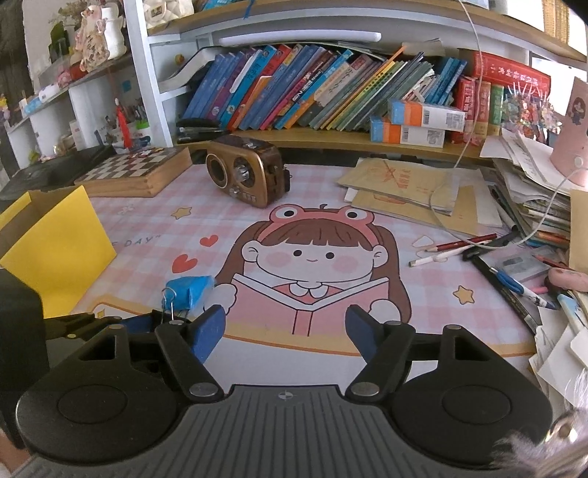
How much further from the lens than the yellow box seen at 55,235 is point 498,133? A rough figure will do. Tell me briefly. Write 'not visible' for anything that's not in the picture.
By about 0.19 m.
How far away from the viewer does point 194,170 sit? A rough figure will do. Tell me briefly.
I'd estimate 0.54 m.
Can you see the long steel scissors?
No.
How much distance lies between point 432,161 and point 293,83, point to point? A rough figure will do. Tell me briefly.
0.31 m or so.
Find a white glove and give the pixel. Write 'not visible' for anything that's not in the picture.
not visible
